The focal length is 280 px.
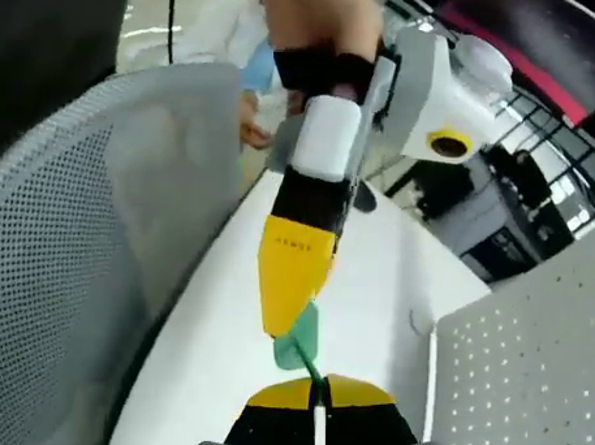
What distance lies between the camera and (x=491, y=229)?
191.5cm

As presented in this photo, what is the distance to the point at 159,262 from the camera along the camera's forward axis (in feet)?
0.77

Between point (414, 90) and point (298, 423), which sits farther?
point (414, 90)

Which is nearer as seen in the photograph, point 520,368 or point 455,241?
point 520,368

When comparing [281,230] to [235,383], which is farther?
[235,383]

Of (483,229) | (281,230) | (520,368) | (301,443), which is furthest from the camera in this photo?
(483,229)

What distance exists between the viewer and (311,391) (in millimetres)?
91

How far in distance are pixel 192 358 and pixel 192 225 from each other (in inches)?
5.23

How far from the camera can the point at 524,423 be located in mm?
159

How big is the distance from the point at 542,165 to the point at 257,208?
502.9 centimetres

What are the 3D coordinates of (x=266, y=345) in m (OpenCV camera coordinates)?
(-0.033, 0.123, 0.257)

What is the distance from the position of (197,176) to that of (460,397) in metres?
0.42

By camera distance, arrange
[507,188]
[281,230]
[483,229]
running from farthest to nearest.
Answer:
1. [507,188]
2. [483,229]
3. [281,230]

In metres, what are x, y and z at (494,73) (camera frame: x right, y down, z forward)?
(0.101, -0.084, 0.104)

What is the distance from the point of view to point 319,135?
97 millimetres

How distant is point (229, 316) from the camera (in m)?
0.26

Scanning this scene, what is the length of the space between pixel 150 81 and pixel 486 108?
8.63 inches

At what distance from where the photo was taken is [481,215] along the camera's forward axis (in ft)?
6.69

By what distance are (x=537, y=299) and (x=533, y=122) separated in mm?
5463

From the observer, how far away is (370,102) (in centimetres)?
10.3

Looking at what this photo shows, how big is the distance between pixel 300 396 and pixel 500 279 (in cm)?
293.5

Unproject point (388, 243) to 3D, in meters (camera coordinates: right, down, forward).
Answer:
(0.160, 0.037, 0.467)

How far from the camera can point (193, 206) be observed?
10.53 inches
